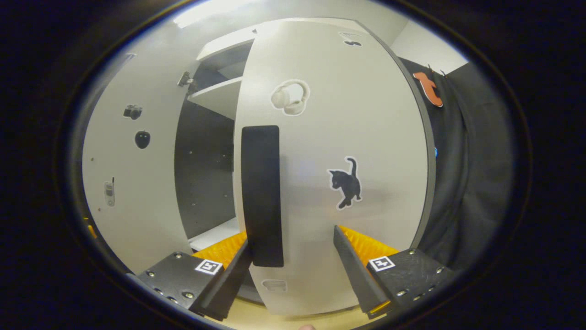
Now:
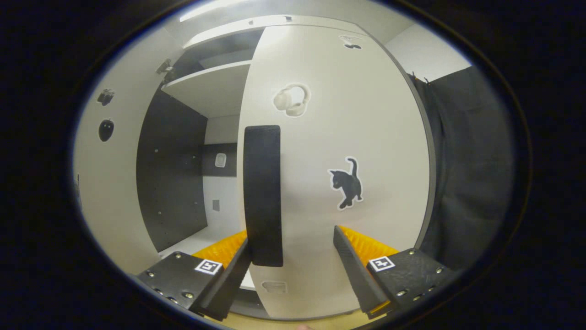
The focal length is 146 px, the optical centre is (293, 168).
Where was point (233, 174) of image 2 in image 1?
hidden
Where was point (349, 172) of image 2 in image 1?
[349, 172]
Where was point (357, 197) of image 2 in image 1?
[356, 197]
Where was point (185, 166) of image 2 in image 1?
[217, 164]
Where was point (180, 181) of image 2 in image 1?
[211, 178]
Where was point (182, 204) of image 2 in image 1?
[213, 197]
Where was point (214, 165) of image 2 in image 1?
hidden
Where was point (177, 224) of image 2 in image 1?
[207, 215]
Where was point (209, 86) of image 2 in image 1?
[232, 92]
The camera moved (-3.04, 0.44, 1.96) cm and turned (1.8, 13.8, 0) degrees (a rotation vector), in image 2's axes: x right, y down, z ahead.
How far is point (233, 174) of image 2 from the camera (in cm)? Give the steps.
Match in image 1: hidden, so can't triangulate
Depth ~ 42.6 cm
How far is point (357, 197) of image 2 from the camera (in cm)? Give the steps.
Match in image 1: (356, 197)
Lens distortion: too large to triangulate
Depth ~ 14.2 cm
